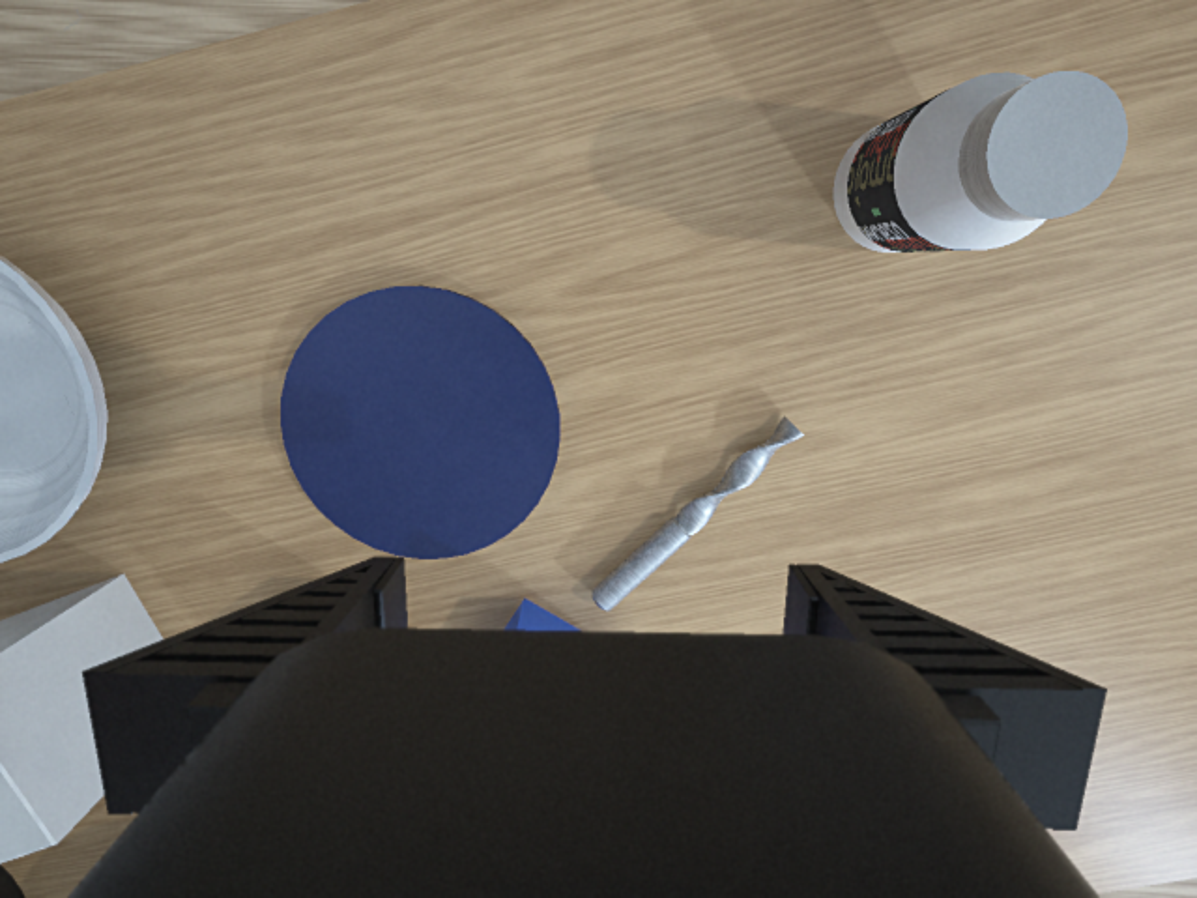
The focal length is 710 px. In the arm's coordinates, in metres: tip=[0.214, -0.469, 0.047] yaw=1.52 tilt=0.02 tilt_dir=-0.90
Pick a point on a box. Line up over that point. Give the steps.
Box: at (55, 708)
Spot straight below the gripper: (602, 434)
Gap right in the image ≈ -0.180 m
Gap up in the image ≈ -0.084 m
Image right, in the arm's axes = (cos(yaw), sin(yaw)) = (cos(1.52), sin(1.52)) = (0.051, 0.999)
Image up, in the arm's axes = (-sin(yaw), cos(yaw)) = (-0.999, 0.051)
Move = gap right × image right + gap up × image up = -0.180 × (0.051, 0.999) + (-0.084) × (-0.999, 0.051) = (0.075, -0.184) m
Target = tip + move = (0.214, -0.469) + (0.075, -0.184) = (0.289, -0.653) m
Length of the move = √(0.075² + (-0.184)²) = 0.199 m
Lined up before moving (within 0.02 m)? 0.199 ≥ 0.02, so no
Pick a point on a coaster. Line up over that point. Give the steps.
Coaster: at (419, 421)
Spot straight below the gripper: (602, 434)
Gap right in the image ≈ -0.068 m
Gap up in the image ≈ 0.004 m
Image right, in the arm's axes = (cos(yaw), sin(yaw)) = (cos(1.52), sin(1.52)) = (0.051, 0.999)
Image up, in the arm's axes = (-sin(yaw), cos(yaw)) = (-0.999, 0.051)
Move = gap right × image right + gap up × image up = -0.068 × (0.051, 0.999) + 0.004 × (-0.999, 0.051) = (-0.007, -0.068) m
Target = tip + move = (0.214, -0.469) + (-0.007, -0.068) = (0.207, -0.537) m
Length of the move = √((-0.007)² + (-0.068)²) = 0.068 m
Lined up before moving (within 0.02 m)? 0.068 ≥ 0.02, so no
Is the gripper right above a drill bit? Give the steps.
Drill bit: at (689, 521)
Spot straight below the gripper: (602, 434)
Gap right in the image ≈ 0.033 m
Gap up in the image ≈ -0.030 m
Image right, in the arm's axes = (cos(yaw), sin(yaw)) = (cos(1.52), sin(1.52)) = (0.051, 0.999)
Image up, in the arm's axes = (-sin(yaw), cos(yaw)) = (-0.999, 0.051)
Move = gap right × image right + gap up × image up = 0.033 × (0.051, 0.999) + (-0.030) × (-0.999, 0.051) = (0.032, 0.031) m
Target = tip + move = (0.214, -0.469) + (0.032, 0.031) = (0.246, -0.438) m
Length of the move = √(0.032² + 0.031²) = 0.045 m
Lined up (within 0.02 m)? 0.045 ≥ 0.02, so no
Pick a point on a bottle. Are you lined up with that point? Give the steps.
Bottle: at (982, 163)
Spot straight below the gripper: (602, 434)
Gap right in the image ≈ 0.083 m
Gap up in the image ≈ 0.085 m
Image right, in the arm's axes = (cos(yaw), sin(yaw)) = (cos(1.52), sin(1.52)) = (0.051, 0.999)
Image up, in the arm's axes = (-sin(yaw), cos(yaw)) = (-0.999, 0.051)
Move = gap right × image right + gap up × image up = 0.083 × (0.051, 0.999) + 0.085 × (-0.999, 0.051) = (-0.081, 0.087) m
Target = tip + move = (0.214, -0.469) + (-0.081, 0.087) = (0.133, -0.382) m
Length of the move = √((-0.081)² + 0.087²) = 0.119 m
Lined up (within 0.02 m)? 0.119 ≥ 0.02, so no
